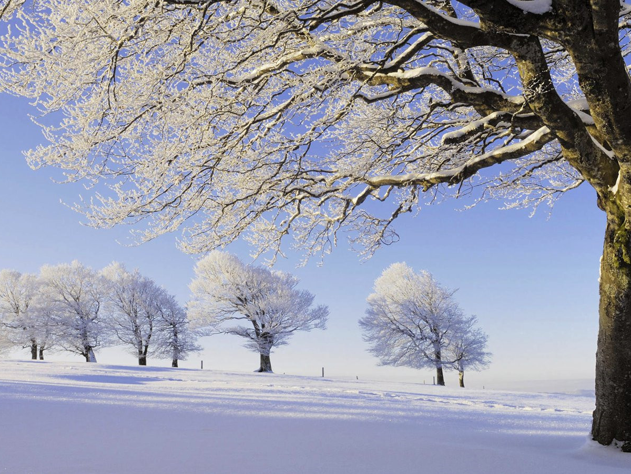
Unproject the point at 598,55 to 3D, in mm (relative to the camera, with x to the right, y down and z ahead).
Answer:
(2403, -1547, 3815)

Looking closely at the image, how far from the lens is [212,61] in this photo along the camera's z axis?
567cm

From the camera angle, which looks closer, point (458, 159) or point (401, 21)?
point (401, 21)

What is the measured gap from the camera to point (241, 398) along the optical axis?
702 cm

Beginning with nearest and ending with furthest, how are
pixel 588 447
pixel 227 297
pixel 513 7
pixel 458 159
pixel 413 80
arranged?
pixel 513 7 < pixel 588 447 < pixel 413 80 < pixel 458 159 < pixel 227 297

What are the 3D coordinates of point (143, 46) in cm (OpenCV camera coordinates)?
(-184, -206, 527)

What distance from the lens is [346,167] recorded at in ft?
24.4

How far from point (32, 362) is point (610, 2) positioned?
22.0m

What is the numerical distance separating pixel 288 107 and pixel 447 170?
2.33 meters

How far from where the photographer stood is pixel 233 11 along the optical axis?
17.3 feet

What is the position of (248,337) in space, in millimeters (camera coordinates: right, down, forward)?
(-3859, 5894, 28123)

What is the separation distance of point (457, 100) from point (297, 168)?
266 centimetres

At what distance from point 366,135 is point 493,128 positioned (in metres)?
1.87

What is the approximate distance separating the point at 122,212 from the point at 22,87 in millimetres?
1933

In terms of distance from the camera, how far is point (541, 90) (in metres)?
4.25

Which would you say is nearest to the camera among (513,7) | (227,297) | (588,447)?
(513,7)

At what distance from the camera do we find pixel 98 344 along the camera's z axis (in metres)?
32.7

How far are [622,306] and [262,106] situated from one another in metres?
4.76

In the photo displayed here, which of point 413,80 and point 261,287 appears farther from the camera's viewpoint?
point 261,287

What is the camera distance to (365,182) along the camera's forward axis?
7.27 m

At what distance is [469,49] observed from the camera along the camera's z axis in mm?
6672

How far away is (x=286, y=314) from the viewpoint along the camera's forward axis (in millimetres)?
28279

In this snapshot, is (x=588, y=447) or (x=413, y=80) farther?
(x=413, y=80)
